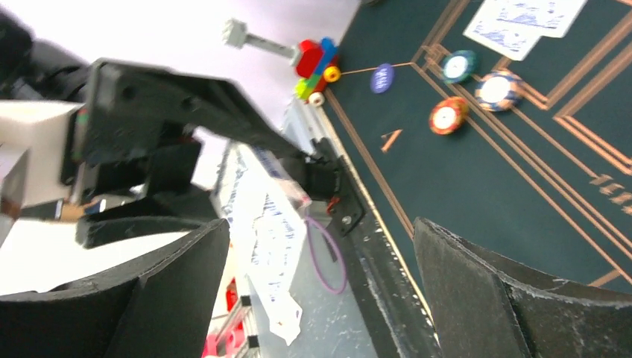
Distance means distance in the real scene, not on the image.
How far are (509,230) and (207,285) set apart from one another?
31.8 cm

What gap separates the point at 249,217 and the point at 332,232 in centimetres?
40.5

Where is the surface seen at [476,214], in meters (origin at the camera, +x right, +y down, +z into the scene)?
(0.175, 0.035, 0.365)

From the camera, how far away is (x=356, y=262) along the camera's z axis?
1.720ft

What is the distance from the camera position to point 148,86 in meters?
0.17

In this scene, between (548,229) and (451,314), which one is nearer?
(451,314)

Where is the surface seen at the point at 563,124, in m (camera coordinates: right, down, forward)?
(0.227, -0.055, 0.302)

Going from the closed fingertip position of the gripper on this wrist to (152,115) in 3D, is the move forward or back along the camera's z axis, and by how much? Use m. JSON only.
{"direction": "forward", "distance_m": 0.034}

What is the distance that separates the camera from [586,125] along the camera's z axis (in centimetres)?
28.6

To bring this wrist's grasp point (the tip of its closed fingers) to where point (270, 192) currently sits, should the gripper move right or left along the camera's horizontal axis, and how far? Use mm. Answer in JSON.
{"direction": "left", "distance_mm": 26}

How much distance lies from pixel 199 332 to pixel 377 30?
21.82 inches

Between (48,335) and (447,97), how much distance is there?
1.438 feet

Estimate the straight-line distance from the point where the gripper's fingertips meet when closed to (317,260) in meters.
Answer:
0.49

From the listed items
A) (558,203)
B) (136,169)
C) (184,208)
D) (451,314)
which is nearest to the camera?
(451,314)

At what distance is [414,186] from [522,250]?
0.517 ft

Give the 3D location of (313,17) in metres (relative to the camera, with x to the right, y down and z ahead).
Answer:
(-0.018, -0.340, 0.660)

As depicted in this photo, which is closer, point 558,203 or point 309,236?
point 558,203

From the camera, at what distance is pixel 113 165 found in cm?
19.8

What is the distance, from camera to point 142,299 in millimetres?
78

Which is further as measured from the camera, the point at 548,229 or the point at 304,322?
the point at 304,322

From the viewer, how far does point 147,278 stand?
0.08 metres

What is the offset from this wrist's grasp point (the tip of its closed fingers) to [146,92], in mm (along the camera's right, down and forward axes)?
(-92, -75, 24)

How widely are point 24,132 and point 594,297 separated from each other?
0.23 metres

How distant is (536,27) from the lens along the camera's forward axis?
33.0 cm

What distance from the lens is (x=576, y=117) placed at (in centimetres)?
29.3

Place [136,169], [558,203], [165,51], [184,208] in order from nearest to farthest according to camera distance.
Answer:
1. [136,169]
2. [184,208]
3. [558,203]
4. [165,51]

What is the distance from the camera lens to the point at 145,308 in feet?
0.26
